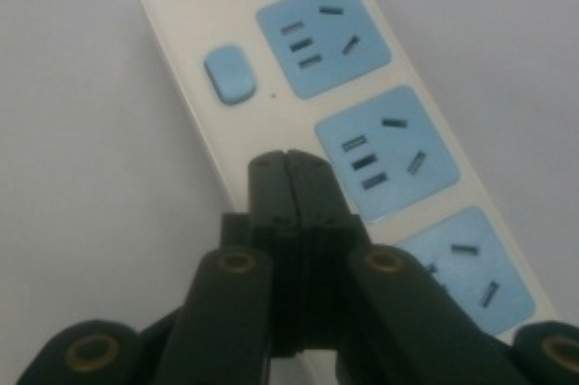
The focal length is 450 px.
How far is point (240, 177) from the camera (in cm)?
13.4
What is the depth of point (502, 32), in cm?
17.9
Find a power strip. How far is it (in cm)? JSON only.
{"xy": [346, 117], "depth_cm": 13.8}
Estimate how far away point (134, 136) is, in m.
0.166
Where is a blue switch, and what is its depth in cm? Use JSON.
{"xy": [228, 73], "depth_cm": 14.0}
